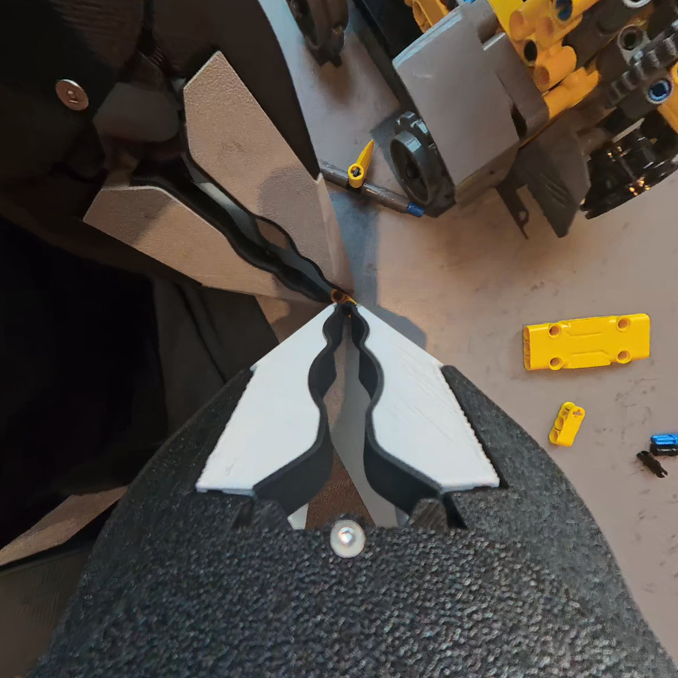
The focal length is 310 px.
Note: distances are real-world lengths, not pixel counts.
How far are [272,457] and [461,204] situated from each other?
111mm

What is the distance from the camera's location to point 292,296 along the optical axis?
0.459 ft

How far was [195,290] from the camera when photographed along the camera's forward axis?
0.276 meters

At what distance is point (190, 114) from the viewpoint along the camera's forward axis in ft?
0.281

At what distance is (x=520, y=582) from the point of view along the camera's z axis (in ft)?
0.149

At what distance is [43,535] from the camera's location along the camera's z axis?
79.2 cm

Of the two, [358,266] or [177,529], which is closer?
[177,529]

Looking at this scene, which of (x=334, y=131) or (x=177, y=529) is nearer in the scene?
(x=177, y=529)

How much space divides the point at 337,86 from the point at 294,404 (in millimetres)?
156

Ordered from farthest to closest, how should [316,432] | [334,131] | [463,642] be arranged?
[334,131]
[316,432]
[463,642]

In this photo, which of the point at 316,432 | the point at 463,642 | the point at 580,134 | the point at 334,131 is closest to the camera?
the point at 463,642

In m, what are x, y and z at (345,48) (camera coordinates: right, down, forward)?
(0.004, -0.138, 0.148)

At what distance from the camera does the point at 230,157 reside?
3.74 inches

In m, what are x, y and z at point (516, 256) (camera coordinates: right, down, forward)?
(0.091, -0.042, 0.154)

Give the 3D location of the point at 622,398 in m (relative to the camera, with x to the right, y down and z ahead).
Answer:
(0.152, 0.032, 0.159)

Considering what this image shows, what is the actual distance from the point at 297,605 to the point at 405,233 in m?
0.152

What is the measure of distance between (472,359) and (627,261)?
88mm

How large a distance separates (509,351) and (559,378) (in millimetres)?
31

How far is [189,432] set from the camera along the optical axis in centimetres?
7.6

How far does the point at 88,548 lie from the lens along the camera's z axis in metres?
0.259

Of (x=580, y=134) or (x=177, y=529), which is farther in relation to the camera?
(x=580, y=134)

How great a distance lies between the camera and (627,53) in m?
0.084

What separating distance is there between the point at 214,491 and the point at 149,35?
10.6cm
